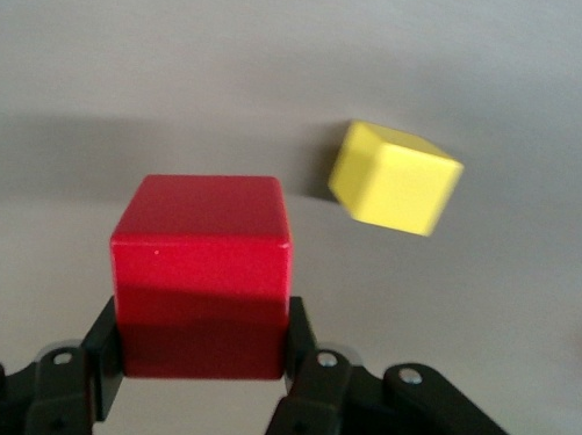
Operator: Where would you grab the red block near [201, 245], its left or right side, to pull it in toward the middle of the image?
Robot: right
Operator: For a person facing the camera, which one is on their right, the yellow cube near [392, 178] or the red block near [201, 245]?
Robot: the red block
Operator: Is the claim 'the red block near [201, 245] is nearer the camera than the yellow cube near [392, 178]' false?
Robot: no
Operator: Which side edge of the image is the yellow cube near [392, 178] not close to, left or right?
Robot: left
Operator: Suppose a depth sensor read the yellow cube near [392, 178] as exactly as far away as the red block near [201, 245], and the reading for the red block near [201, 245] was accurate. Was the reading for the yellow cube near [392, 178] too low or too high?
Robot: too low
